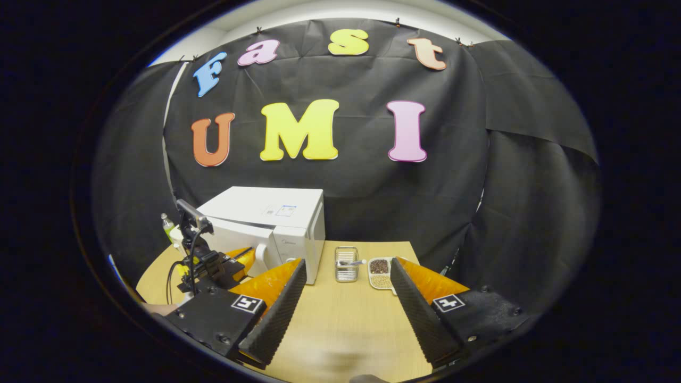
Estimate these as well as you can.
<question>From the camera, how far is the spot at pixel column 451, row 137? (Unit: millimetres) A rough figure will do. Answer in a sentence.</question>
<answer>It's 618 millimetres away.</answer>
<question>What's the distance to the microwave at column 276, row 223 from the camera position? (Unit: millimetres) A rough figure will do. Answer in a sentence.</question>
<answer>I'd say 407 millimetres.</answer>
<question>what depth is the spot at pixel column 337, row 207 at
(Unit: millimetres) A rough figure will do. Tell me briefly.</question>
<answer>Roughly 781 millimetres.</answer>
